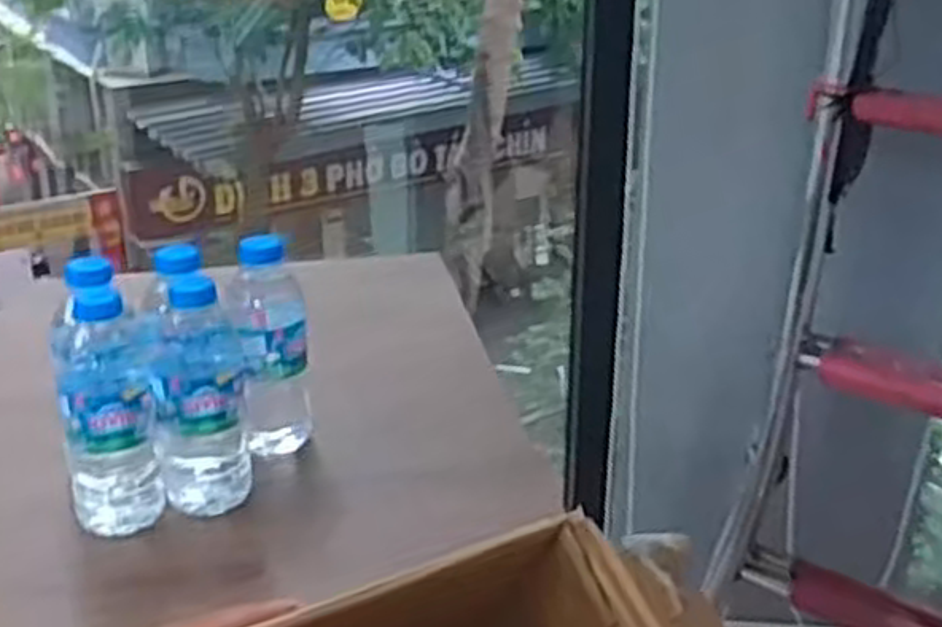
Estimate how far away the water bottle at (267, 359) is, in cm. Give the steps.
Opposite edges: (254, 235), (291, 454)
Real size: about 16.5 cm
Apparent size = sqrt((291 - 254)^2 + (454 - 235)^2) = 222 px
Focal length: about 1100 px
Depth = focal length * real size / apparent size = 1100 * 16.5 / 222 = 81.8 cm
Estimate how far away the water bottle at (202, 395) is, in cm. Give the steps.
Opposite edges: (186, 273), (211, 517)
Real size: about 17.0 cm
Apparent size = sqrt((211 - 186)^2 + (517 - 273)^2) = 245 px
Depth = focal length * real size / apparent size = 1100 * 17.0 / 245 = 76.3 cm
